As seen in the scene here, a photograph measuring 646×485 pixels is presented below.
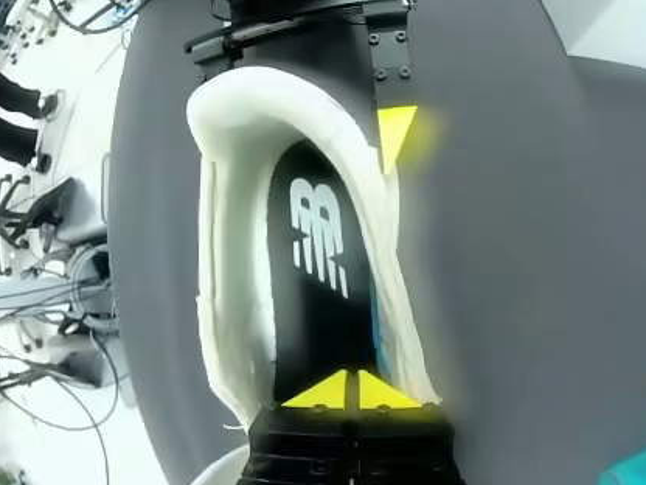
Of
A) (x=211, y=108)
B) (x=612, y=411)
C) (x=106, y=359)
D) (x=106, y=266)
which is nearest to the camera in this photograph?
(x=211, y=108)

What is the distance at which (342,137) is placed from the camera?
0.335 ft

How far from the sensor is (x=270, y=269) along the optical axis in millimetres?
173

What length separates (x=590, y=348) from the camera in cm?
16.0

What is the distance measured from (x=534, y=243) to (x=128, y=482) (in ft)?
6.37

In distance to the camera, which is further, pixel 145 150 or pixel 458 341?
pixel 145 150

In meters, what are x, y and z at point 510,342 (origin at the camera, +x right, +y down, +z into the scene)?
(0.116, 0.063, 0.175)

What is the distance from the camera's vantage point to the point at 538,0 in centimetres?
17.1

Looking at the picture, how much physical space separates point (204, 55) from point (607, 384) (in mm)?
353

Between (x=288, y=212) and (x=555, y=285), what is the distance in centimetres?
17.0

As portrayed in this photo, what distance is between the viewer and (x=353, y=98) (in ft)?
0.66

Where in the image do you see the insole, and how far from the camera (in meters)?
(319,249), 0.163 meters

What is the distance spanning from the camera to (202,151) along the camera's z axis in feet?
0.38

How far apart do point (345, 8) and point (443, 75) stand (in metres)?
0.09

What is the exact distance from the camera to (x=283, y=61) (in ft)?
0.70

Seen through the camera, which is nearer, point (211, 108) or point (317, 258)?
point (211, 108)

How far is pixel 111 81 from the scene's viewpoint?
123.5 cm

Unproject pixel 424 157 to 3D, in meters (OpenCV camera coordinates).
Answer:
(0.061, -0.052, 0.190)
